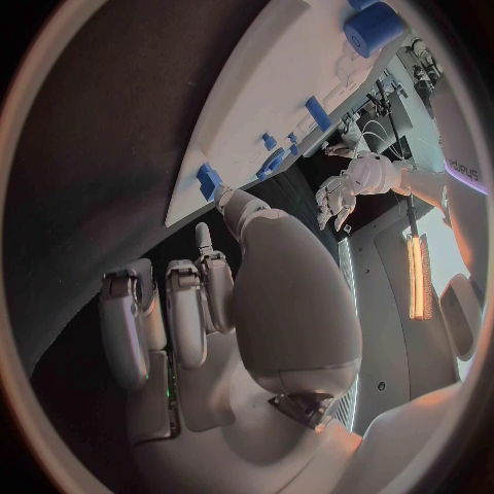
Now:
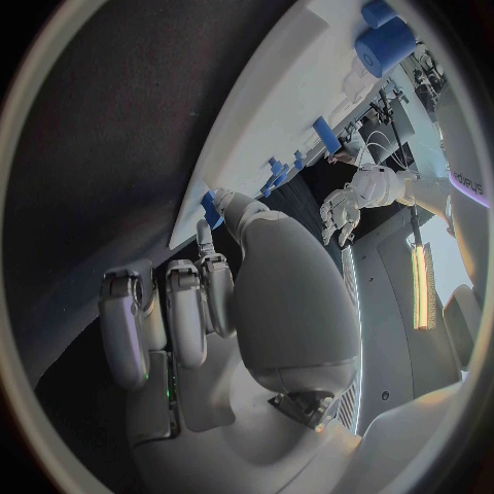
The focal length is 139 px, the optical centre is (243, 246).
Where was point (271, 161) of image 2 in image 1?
[264, 136]
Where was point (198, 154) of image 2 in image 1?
[194, 126]
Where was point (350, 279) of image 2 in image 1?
[347, 275]
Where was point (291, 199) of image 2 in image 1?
[288, 190]
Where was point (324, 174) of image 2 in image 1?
[321, 166]
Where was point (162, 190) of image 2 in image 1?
[159, 159]
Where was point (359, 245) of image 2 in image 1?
[356, 237]
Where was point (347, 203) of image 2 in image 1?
[342, 189]
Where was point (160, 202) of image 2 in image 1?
[156, 172]
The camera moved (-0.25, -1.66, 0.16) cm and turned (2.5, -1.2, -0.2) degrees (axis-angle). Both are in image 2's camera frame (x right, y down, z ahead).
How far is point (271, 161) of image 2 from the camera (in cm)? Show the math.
Same point in image 1: (264, 136)
Lens distortion: too large to triangulate
Depth by eye ≈ 13.4 cm
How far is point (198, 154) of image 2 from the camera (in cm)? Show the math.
Same point in image 1: (194, 126)
Lens distortion: too large to triangulate
Depth by eye ≈ 8.8 cm
